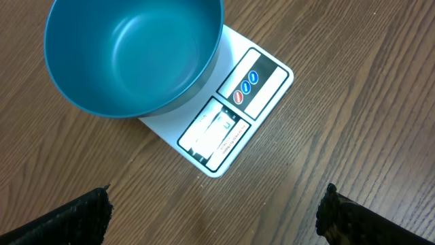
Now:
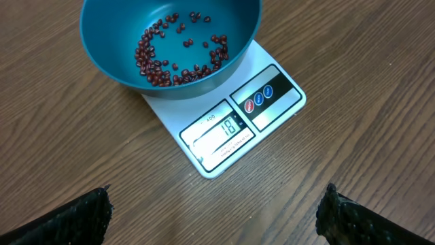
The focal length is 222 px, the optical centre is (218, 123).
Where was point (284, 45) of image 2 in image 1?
[259, 23]
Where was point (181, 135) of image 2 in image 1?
[179, 142]
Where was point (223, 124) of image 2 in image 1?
[216, 121]
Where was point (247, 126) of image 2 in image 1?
[240, 118]
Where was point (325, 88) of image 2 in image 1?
[311, 57]
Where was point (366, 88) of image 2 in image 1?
[353, 46]
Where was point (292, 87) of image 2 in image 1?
[277, 66]
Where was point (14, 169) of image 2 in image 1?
[37, 211]
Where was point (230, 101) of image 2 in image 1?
[217, 97]
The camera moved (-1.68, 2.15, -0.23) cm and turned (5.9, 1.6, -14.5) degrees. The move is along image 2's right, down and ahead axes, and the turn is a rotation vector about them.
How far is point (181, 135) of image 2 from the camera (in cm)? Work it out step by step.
Match in image 1: (179, 142)
Lens distortion: small
Corrected for the turn = (179, 142) rotated by (-5.9, -1.6, 14.5) degrees = (166, 154)
Parallax in y = 154 - 135 = 19 px
Pixels from centre = 154 - 123 = 31 px
Depth = (focal length * move down - pixels from centre * move ahead) / parallax = (222 * 2.15 - 31 * (-0.23)) / 19 = (477.3 - (-7.13)) / 19 = 484.43 / 19 = 25.5 cm
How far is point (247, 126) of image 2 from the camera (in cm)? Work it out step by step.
Match in image 1: (240, 118)
Lens distortion: small
Corrected for the turn = (240, 118) rotated by (-5.9, -1.6, 14.5) degrees = (232, 146)
Parallax in y = 146 - 126 = 20 px
Pixels from centre = 146 - 123 = 23 px
Depth = (focal length * move down - pixels from centre * move ahead) / parallax = (222 * 2.15 - 23 * (-0.23)) / 20 = (477.3 - (-5.29)) / 20 = 482.59 / 20 = 24.1 cm
